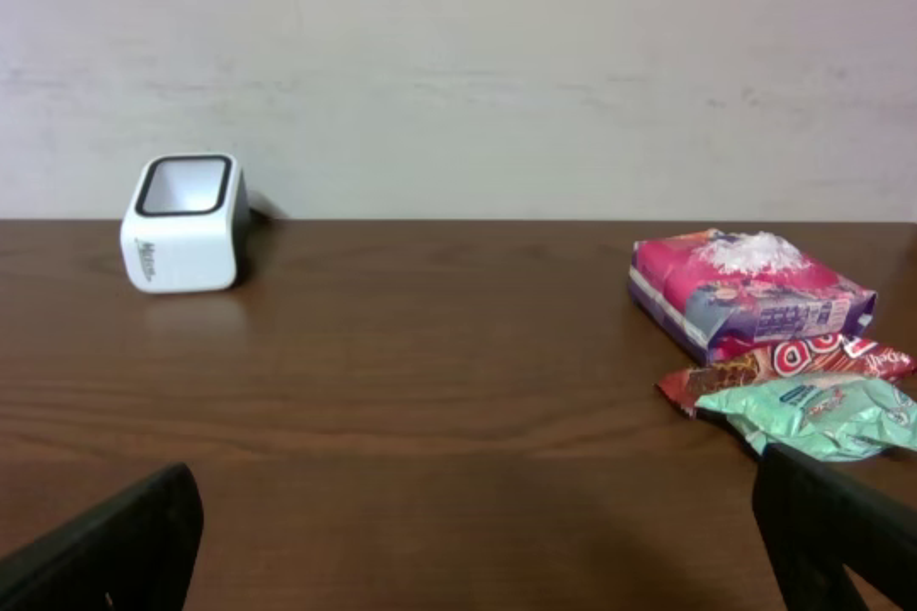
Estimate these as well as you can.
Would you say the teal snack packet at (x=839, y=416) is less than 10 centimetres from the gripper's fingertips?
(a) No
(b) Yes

a

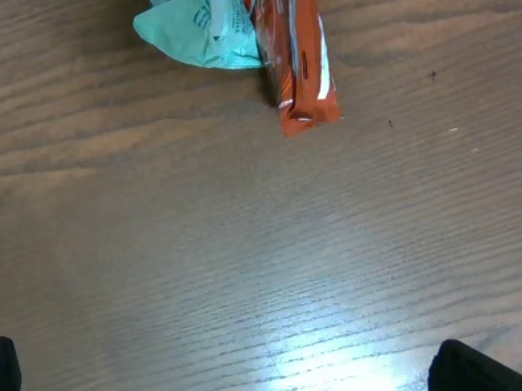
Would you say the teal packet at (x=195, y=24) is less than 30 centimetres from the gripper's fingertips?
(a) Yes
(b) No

a

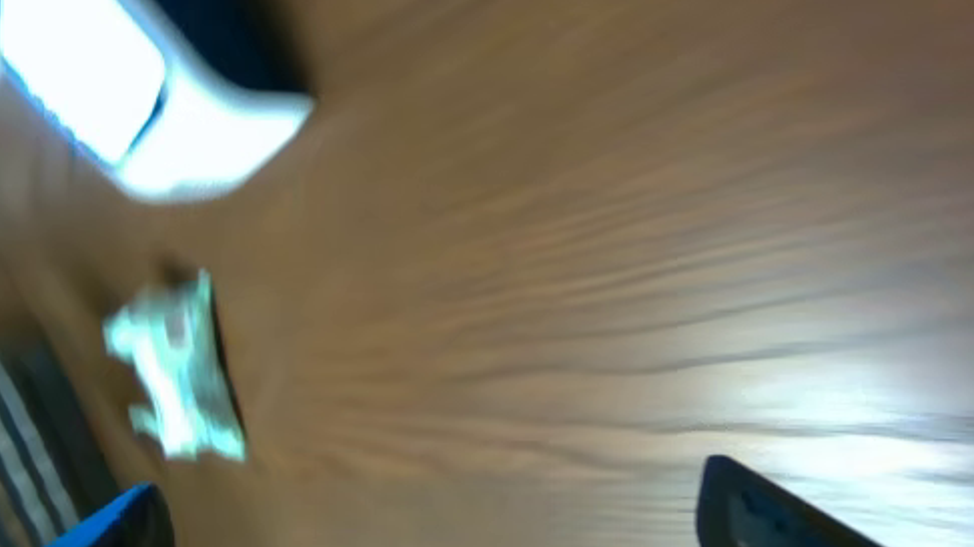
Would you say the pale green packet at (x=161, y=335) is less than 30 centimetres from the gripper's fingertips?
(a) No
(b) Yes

a

